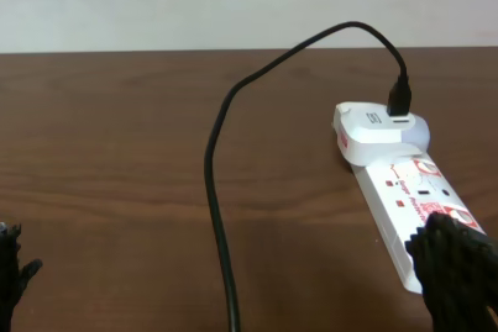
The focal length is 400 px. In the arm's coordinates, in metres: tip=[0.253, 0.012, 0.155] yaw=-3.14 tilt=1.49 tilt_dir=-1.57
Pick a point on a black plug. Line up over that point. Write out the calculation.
Black plug: pixel (399, 94)
Going straight down, the gripper lands: below the image
Error right in the image: about 0.155 m
Error up in the image: about 0.234 m
Image right, in the arm's axes = (cos(yaw), sin(yaw)) = (cos(-3.14), sin(-3.14)) = (-1.000, -0.002)
Image up, in the arm's axes = (-sin(yaw), cos(yaw)) = (0.002, -1.000)
Move = error right * image right + error up * image up = 0.155 * (-1.000, -0.002) + 0.234 * (0.002, -1.000) = (-0.155, -0.234) m
Target = tip + move = (0.253, 0.012) + (-0.155, -0.234) = (0.098, -0.222) m
Length of the move = sqrt((-0.155)^2 + (-0.234)^2) = 0.281 m
Lined up to begin with (within 0.02 m)? 0.281 >= 0.02, so no
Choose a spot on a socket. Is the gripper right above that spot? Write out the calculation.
Socket: pixel (409, 188)
Going straight down, the gripper lands: below the image
Error right in the image: about 0.151 m
Error up in the image: about 0.178 m
Image right, in the arm's axes = (cos(yaw), sin(yaw)) = (cos(-3.14), sin(-3.14)) = (-1.000, -0.002)
Image up, in the arm's axes = (-sin(yaw), cos(yaw)) = (0.002, -1.000)
Move = error right * image right + error up * image up = 0.151 * (-1.000, -0.002) + 0.178 * (0.002, -1.000) = (-0.151, -0.178) m
Target = tip + move = (0.253, 0.012) + (-0.151, -0.178) = (0.102, -0.166) m
Length of the move = sqrt((-0.151)^2 + (-0.178)^2) = 0.233 m
Lined up (within 0.02 m)? 0.233 >= 0.02, so no
